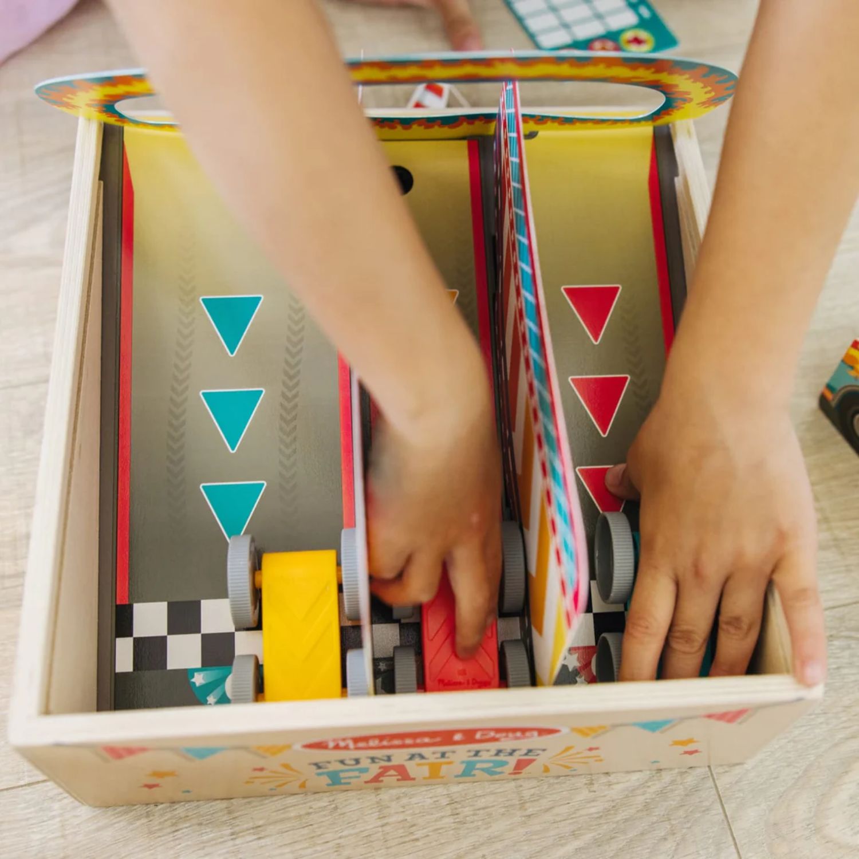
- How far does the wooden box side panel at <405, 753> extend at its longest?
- About 28.0cm.
